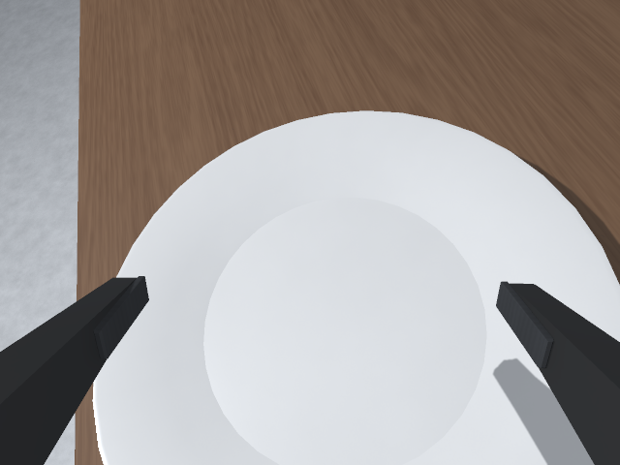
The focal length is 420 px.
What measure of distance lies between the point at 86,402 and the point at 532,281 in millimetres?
253

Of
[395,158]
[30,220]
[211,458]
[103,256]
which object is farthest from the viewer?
[30,220]

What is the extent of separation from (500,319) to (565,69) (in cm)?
18.5

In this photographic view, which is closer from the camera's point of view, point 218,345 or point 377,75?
point 218,345

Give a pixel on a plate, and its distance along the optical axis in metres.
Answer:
(349, 304), 0.232 metres

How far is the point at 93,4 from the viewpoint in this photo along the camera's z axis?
1.523ft

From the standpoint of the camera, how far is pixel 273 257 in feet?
0.841

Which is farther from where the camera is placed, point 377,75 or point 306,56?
point 306,56

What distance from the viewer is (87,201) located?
0.320 meters

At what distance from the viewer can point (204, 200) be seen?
0.901 ft

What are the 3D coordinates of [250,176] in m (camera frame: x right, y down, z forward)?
(-0.039, -0.037, 0.278)

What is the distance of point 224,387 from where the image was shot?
0.225 m

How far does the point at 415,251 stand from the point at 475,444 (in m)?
0.099

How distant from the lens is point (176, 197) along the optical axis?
275 millimetres

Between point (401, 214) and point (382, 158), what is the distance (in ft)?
0.129

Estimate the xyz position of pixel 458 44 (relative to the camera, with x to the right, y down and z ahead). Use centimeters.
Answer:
(11.1, -14.1, 31.4)

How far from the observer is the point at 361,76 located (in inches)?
12.60

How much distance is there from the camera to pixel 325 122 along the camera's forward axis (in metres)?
0.279
